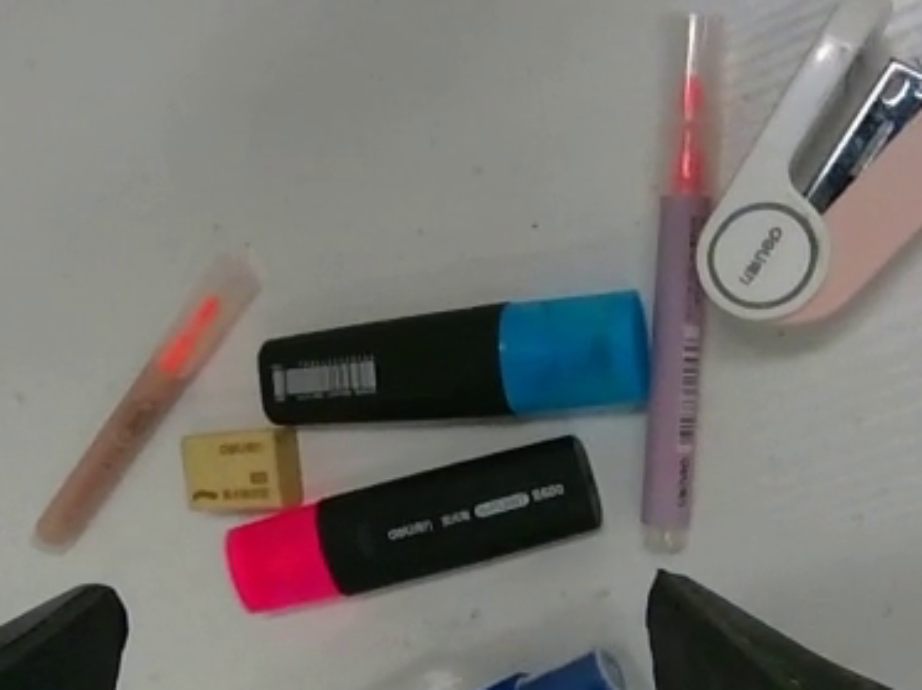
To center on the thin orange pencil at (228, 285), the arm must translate left.
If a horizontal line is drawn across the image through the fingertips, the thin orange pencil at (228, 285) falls above it.
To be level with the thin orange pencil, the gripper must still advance 14 cm.
